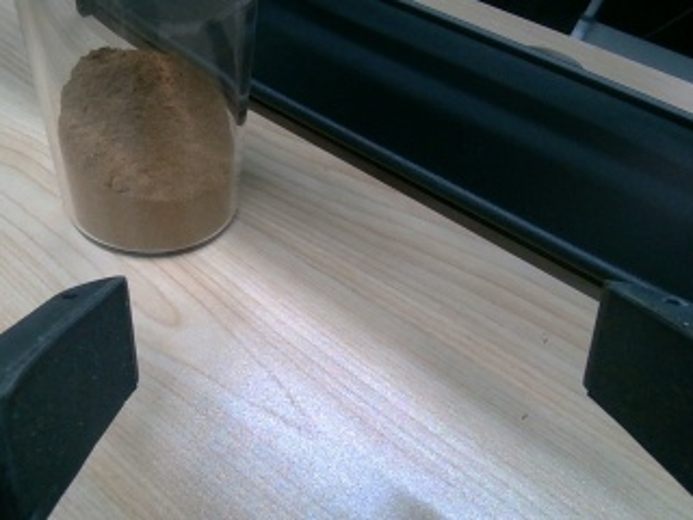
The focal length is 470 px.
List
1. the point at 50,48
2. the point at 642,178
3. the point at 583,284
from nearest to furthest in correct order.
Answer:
the point at 50,48 → the point at 583,284 → the point at 642,178

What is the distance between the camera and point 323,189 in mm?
162

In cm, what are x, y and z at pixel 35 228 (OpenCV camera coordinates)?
(-8.7, -0.9, 12.6)

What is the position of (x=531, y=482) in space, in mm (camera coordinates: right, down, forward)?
(41, 49, 106)

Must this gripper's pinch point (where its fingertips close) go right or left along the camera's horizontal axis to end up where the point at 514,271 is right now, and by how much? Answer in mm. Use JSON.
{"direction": "right", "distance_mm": 51}

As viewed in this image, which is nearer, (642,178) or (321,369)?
(321,369)

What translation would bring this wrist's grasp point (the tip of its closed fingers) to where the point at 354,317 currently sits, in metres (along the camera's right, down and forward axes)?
(0.000, 0.009, 0.014)

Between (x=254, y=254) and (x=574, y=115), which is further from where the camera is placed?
(x=574, y=115)

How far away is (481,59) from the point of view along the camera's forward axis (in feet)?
0.814

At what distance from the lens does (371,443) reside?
0.104 meters

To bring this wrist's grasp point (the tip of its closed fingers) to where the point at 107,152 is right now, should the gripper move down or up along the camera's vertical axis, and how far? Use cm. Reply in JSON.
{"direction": "up", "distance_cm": 3.1}

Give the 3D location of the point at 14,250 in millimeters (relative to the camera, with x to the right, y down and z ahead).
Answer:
(-88, -3, 119)

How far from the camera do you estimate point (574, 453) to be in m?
0.113

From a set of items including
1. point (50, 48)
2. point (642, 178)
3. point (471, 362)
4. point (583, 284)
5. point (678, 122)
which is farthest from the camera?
point (678, 122)

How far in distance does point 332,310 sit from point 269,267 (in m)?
0.022

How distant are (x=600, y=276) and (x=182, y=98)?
0.132m

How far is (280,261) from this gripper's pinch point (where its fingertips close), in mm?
31

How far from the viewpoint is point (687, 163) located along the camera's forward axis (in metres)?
0.209

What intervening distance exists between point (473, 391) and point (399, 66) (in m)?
0.161

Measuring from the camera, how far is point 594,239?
158mm

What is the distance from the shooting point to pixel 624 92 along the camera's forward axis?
9.62 inches

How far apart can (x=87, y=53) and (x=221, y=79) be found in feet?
0.092

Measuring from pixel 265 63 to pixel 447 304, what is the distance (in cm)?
13.1

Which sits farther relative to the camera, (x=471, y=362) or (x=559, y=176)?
(x=559, y=176)

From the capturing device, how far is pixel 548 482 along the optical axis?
10.7cm

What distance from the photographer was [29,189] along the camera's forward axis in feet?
0.442

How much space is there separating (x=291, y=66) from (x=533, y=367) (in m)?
0.152
